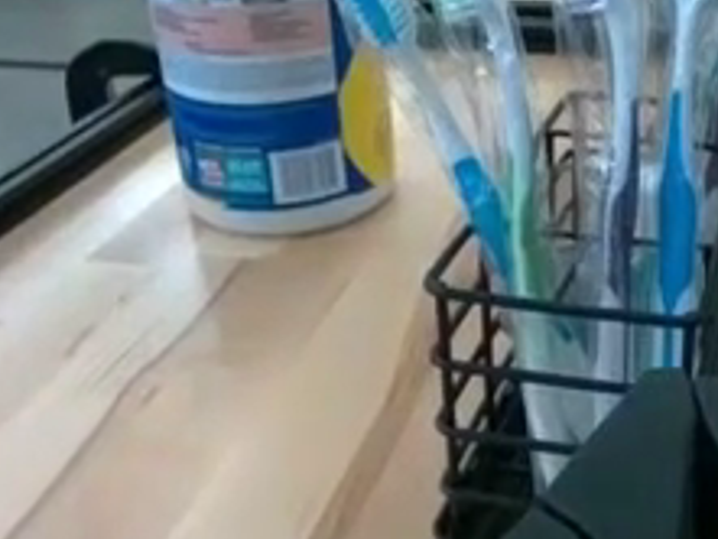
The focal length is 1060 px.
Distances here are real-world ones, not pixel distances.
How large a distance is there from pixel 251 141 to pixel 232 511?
0.645 ft

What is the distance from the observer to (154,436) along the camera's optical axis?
0.40m

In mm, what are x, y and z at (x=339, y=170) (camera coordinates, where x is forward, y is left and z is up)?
(515, 7, 47)

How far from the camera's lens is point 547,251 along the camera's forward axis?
274 millimetres

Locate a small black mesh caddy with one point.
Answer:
(586,303)

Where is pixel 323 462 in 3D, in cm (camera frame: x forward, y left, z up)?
(37.8, 1.0, -6.7)

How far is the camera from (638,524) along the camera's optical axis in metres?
0.07

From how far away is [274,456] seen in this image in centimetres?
38.5

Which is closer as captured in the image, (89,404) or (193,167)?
(89,404)

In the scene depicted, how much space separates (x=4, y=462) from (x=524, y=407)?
0.20 m

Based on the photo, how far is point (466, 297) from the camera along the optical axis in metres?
0.28

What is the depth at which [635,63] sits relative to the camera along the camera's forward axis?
250 mm

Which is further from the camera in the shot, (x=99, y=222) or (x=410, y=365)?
(x=99, y=222)

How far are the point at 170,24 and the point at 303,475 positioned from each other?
22.8 centimetres

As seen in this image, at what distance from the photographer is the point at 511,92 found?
10.30 inches

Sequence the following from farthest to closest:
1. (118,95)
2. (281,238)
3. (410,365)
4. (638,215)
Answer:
(118,95) → (281,238) → (410,365) → (638,215)

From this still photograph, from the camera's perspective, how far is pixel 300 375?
425 millimetres

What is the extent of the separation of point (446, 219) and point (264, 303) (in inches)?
4.17
